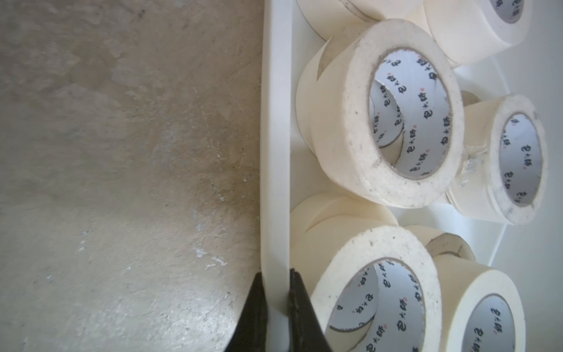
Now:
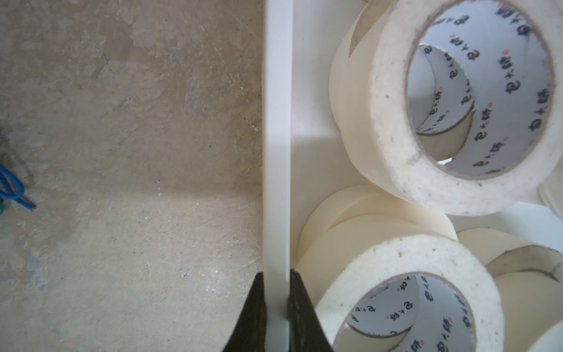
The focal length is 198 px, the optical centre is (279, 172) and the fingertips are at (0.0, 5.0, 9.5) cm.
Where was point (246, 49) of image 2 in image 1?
[233, 123]
